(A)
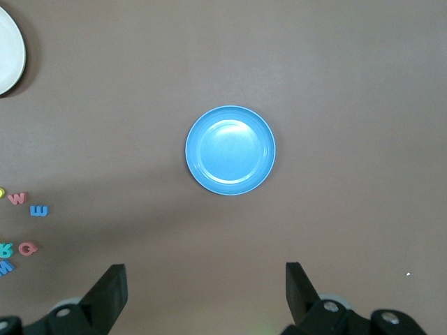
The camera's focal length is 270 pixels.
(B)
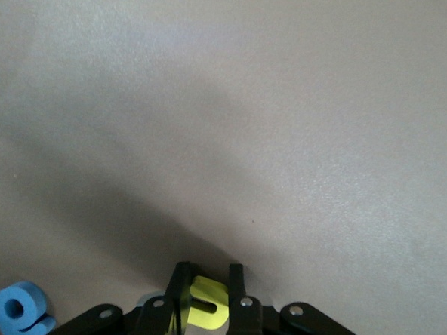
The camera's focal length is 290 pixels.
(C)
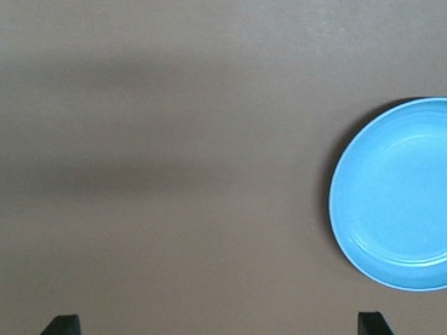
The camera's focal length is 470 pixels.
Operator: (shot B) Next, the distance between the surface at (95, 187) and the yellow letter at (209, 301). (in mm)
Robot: ~86 mm
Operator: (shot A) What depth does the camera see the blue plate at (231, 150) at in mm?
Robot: ~607 mm
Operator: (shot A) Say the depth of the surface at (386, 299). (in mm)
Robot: ~687 mm
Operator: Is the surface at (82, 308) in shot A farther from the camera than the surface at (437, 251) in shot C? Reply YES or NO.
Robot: NO
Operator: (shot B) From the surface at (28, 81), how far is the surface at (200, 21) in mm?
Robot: ~96 mm
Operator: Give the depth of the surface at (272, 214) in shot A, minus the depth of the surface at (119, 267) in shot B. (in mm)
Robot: 479 mm
